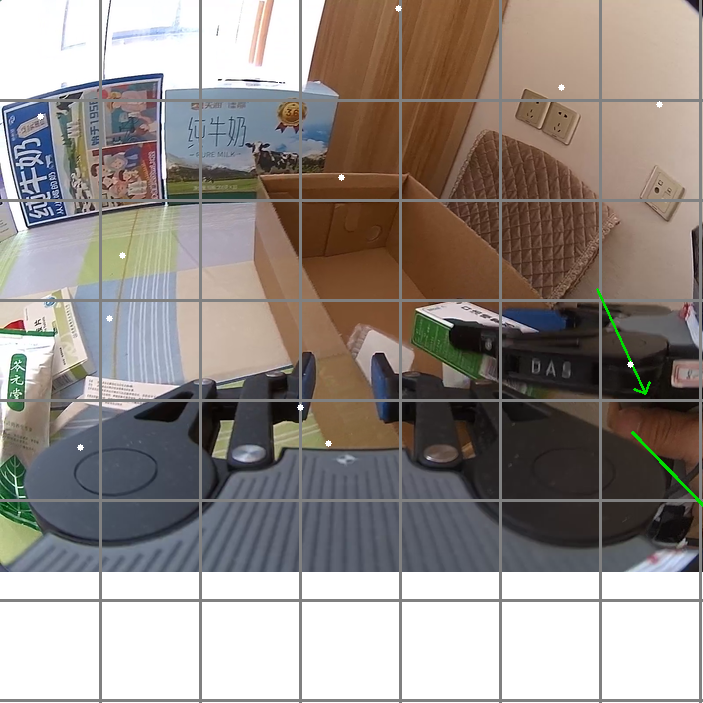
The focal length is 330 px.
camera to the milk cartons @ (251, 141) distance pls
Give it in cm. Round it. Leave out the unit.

47

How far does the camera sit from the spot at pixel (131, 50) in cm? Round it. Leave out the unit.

103

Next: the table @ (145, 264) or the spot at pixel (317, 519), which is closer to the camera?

spot at pixel (317, 519)

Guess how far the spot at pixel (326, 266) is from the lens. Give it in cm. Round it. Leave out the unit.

45

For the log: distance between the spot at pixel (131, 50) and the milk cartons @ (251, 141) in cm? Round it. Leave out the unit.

136

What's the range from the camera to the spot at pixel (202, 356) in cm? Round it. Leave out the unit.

31

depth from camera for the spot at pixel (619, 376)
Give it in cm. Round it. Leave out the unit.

10

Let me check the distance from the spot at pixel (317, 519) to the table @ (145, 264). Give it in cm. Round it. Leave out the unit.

43

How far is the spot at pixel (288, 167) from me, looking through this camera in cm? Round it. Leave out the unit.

52

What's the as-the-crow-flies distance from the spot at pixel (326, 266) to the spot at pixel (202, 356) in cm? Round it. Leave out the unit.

21

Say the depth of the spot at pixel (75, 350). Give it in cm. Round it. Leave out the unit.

24

